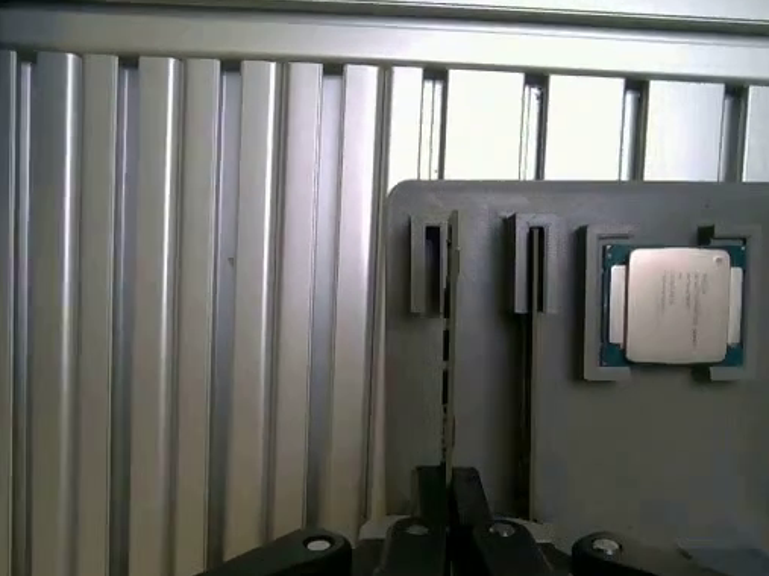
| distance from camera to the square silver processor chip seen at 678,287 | 21.4 cm |
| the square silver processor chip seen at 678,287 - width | 3.7 cm |
